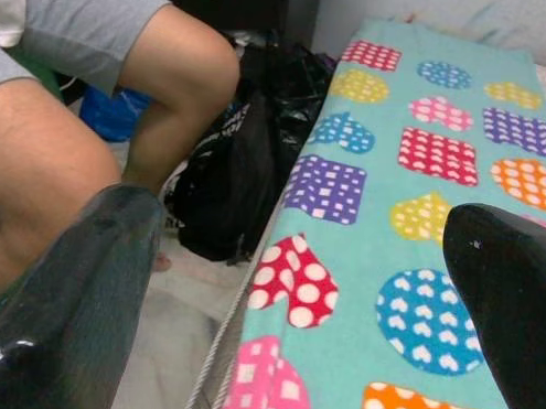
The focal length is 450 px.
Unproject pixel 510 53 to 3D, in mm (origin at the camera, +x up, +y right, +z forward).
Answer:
(408, 639, 1193)

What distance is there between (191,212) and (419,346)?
66.7cm

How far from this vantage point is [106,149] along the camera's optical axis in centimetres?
48.5

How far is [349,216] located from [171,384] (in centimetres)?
49.8

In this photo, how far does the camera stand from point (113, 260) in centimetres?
7.3

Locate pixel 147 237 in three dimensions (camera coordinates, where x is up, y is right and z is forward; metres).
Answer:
(-0.007, -0.026, 0.093)

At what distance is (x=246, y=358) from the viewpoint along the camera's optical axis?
1.483 feet

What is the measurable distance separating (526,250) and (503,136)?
900mm

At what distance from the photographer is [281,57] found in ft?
3.306

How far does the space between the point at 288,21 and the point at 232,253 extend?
0.545m

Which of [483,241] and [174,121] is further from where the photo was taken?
[174,121]

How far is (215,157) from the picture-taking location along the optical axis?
3.165 feet

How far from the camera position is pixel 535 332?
0.072 meters

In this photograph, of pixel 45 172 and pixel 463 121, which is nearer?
pixel 45 172

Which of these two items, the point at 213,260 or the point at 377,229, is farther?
the point at 213,260

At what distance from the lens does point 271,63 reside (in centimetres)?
102.4

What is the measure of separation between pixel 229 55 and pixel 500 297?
66.3 cm

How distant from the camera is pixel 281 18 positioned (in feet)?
3.231

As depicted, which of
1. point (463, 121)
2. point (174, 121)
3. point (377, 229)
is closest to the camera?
point (377, 229)

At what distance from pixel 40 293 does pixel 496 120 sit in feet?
3.263

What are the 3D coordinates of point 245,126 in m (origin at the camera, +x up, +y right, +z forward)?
(0.156, -0.054, 0.891)

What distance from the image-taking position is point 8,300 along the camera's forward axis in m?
0.061

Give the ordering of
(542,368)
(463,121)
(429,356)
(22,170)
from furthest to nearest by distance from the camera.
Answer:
(463,121) > (429,356) > (22,170) > (542,368)
